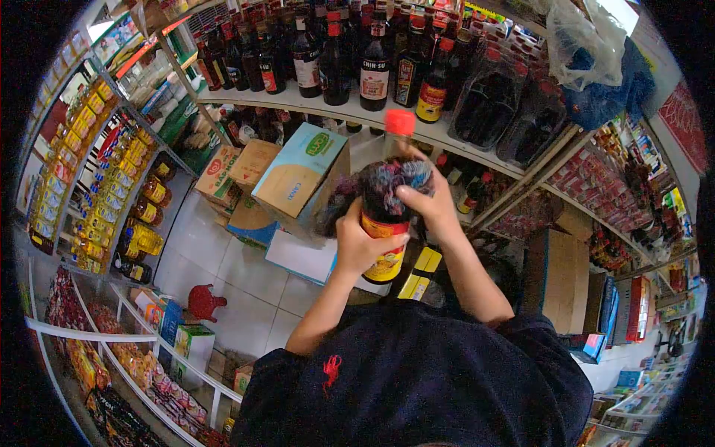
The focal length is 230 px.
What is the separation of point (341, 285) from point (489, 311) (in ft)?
0.73

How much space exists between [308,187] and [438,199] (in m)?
0.34

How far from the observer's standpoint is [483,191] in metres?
0.79

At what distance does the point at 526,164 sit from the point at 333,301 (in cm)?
56.5

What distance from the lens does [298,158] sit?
1.705 ft

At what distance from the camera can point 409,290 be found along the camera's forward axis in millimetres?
802

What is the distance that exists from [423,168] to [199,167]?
6.032 feet

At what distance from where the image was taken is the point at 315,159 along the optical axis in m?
0.52

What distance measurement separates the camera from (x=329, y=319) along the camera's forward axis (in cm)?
31.5

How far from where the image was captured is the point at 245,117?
2.742 ft

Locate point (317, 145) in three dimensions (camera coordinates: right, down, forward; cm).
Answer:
(-11.6, -19.6, 53.3)

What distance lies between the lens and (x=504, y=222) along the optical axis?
76.5cm

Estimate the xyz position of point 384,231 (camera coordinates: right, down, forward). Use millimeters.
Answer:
(24, 7, 276)

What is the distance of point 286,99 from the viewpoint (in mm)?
604

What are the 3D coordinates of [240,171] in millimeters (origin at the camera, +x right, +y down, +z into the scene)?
(-451, -197, 731)

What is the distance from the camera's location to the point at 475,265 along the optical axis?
10.82 inches
